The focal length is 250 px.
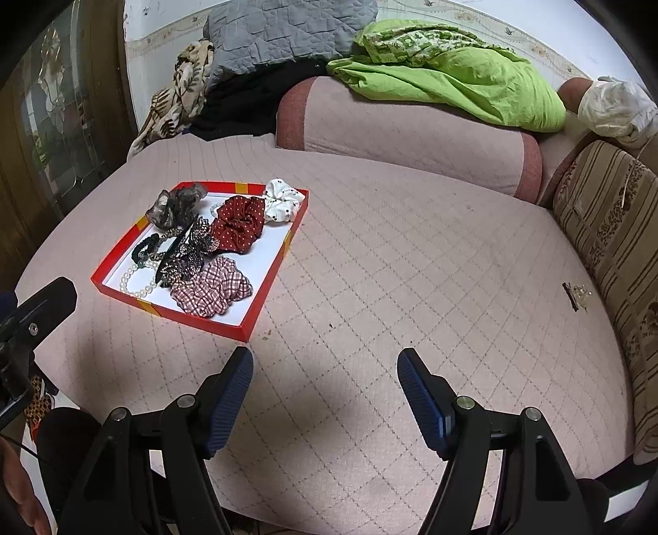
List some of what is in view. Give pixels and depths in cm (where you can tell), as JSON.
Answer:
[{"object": "pink quilted bed", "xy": [391, 267], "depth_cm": 33.2}, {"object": "small clip", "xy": [571, 294]}]

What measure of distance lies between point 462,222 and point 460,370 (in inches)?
11.74

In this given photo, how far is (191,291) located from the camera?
0.784ft

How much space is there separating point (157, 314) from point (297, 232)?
0.225 metres

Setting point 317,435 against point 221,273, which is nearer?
point 317,435

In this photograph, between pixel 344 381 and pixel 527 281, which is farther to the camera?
pixel 527 281

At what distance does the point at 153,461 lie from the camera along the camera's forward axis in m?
0.153

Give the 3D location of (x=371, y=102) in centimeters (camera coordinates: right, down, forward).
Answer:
(12.1, -46.8, 52.1)

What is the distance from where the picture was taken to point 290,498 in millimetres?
153

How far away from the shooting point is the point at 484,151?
50.9 cm

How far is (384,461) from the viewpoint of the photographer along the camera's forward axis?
0.175 meters

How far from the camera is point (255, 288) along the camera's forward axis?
11.24 inches

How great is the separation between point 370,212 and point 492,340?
0.909 ft

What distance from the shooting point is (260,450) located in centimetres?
17.8

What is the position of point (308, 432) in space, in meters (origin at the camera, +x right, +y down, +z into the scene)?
(-0.014, 0.127, 0.191)

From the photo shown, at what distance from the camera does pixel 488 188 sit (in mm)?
565

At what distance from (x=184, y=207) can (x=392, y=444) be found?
0.398 meters

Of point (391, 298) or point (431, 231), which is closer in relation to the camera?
point (391, 298)
